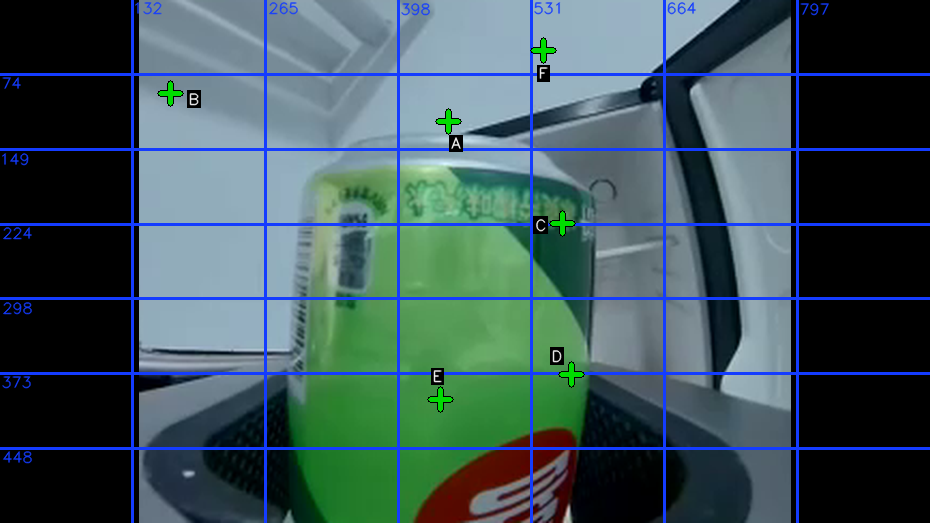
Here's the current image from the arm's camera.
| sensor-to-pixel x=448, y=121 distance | 955 millimetres |
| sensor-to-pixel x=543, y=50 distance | 828 millimetres |
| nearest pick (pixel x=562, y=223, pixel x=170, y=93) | pixel x=562, y=223 |
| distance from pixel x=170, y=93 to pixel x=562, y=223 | 1114 millimetres |
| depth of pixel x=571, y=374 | 68 millimetres |
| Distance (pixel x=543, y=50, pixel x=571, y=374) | 1020 millimetres |
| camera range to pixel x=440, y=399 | 57 millimetres |
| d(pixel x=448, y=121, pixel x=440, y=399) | 1013 millimetres |
